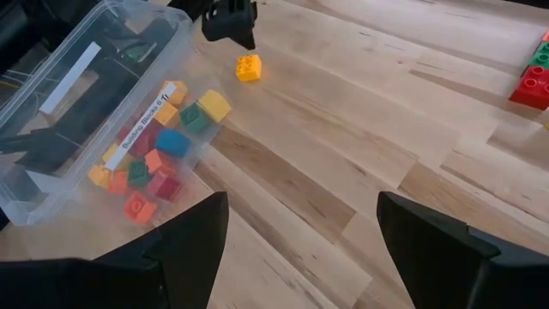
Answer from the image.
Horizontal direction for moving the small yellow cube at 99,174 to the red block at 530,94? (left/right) right
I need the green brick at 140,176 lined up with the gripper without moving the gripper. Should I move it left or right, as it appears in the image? right
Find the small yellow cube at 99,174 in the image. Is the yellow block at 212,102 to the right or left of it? right
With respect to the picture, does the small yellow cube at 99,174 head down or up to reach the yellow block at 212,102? up
